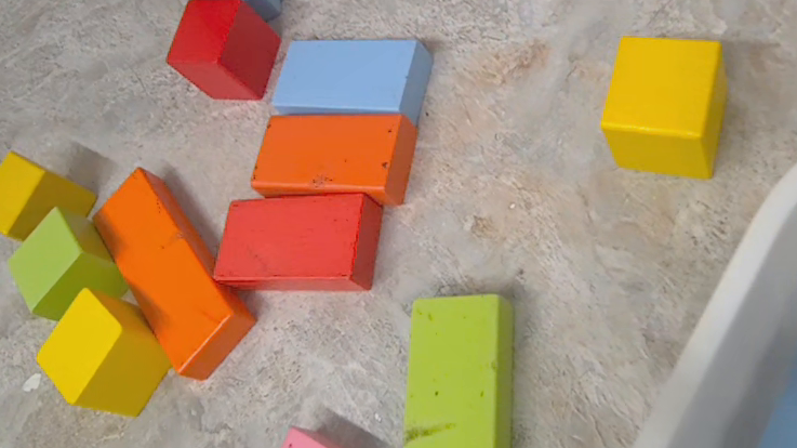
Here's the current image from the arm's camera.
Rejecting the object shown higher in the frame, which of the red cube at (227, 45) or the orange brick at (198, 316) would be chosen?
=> the orange brick
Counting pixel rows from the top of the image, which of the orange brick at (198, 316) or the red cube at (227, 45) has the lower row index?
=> the red cube
